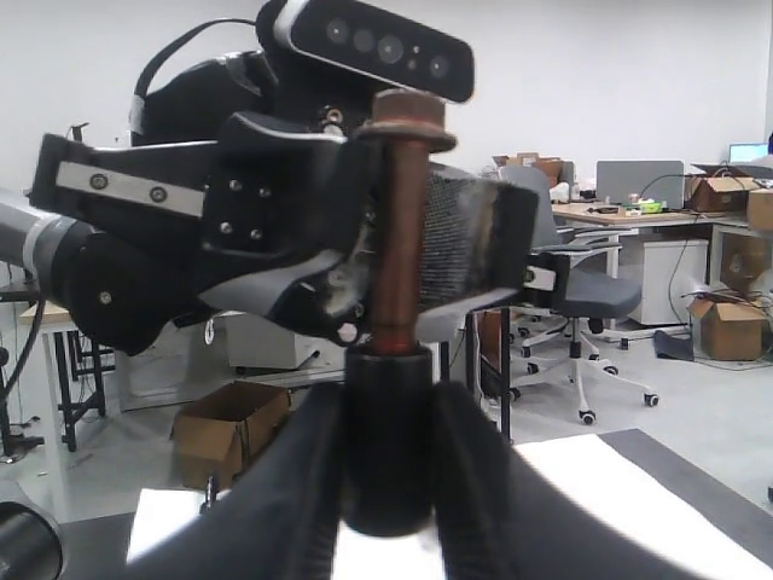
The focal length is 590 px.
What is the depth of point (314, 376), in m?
3.045
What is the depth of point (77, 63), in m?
3.607
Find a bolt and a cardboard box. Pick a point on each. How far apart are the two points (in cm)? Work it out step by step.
Bolt: pixel (160, 193), depth ≈ 17.6 cm
Cardboard box: pixel (221, 429), depth ≈ 196.7 cm
Offset across the image ≈ 74.6 cm
Depth offset = 196.7 − 17.6 = 179.1 cm
Distance = √(offset across the image² + depth offset²) = √(74.6² + 179.1²) = 194.0 cm
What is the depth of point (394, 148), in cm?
11.2
